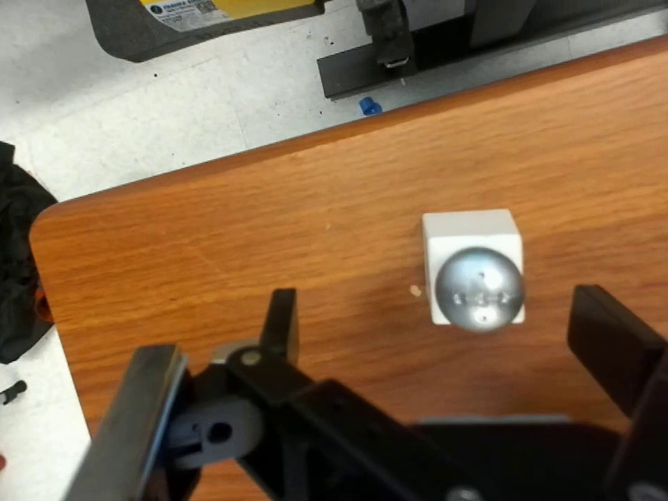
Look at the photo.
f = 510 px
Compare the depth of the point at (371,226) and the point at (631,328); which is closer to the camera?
the point at (631,328)
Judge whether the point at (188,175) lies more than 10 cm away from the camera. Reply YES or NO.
YES
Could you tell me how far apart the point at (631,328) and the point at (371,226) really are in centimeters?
11.8 cm
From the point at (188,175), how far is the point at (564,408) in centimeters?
20.1 cm
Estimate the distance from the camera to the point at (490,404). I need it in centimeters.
22.6 cm
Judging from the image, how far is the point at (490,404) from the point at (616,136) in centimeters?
12.4 cm
